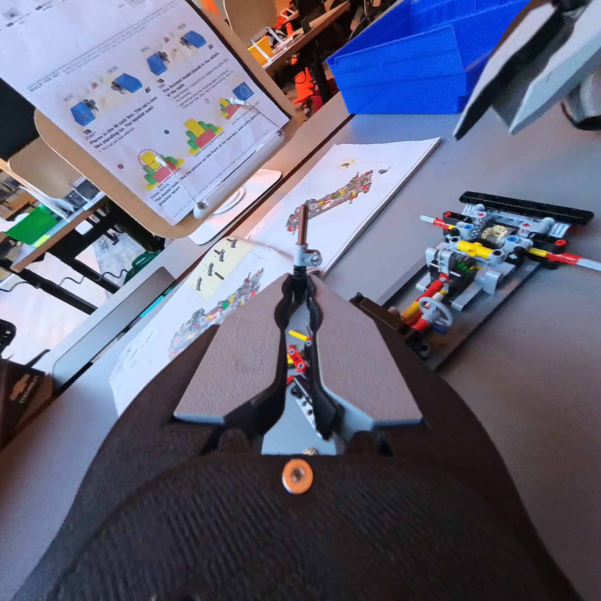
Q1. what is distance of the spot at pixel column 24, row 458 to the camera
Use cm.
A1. Approximately 32.6 cm

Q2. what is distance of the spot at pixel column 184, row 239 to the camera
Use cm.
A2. Approximately 54.0 cm

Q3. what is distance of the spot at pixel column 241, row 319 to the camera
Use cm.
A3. Approximately 9.7 cm

